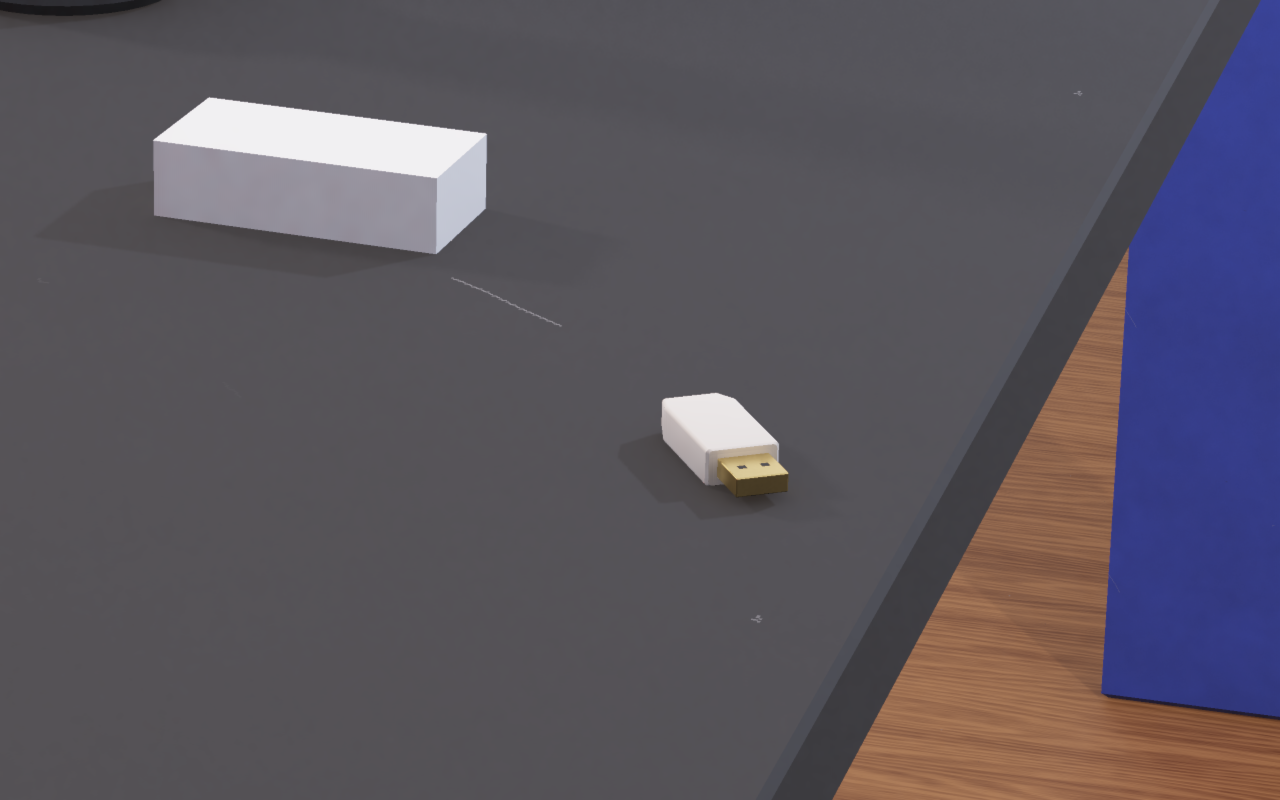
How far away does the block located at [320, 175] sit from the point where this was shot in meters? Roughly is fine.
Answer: 1.3 m.
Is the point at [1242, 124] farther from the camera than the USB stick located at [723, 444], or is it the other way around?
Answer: The point at [1242, 124].
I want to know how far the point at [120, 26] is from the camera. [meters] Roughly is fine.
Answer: 1.4 m.
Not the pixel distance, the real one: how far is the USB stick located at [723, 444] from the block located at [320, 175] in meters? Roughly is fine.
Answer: 0.2 m.
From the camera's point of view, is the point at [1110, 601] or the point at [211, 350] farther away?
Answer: The point at [1110, 601].
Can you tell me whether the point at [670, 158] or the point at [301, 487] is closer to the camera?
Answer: The point at [301, 487].
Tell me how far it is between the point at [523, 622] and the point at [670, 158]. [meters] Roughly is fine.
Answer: 0.3 m.
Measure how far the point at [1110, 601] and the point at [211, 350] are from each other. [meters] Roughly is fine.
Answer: 2.0 m.
